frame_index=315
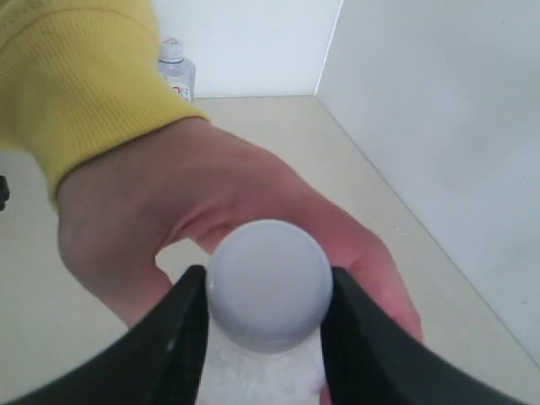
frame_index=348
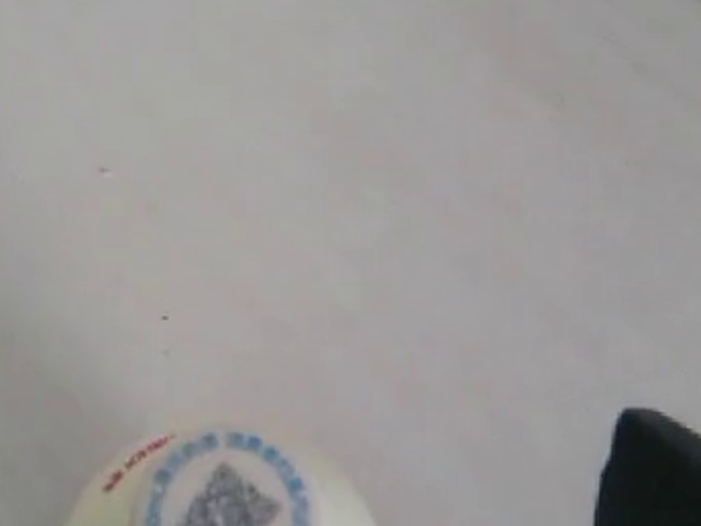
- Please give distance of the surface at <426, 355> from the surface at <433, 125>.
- 115 mm
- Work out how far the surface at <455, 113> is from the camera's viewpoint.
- 469 mm
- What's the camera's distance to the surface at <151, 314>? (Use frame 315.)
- 89 mm
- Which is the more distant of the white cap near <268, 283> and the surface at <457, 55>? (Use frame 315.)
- the surface at <457, 55>
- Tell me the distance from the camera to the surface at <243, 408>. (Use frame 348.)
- 385 mm
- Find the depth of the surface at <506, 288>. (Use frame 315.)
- 543 mm
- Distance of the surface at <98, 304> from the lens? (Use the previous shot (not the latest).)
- 479 mm
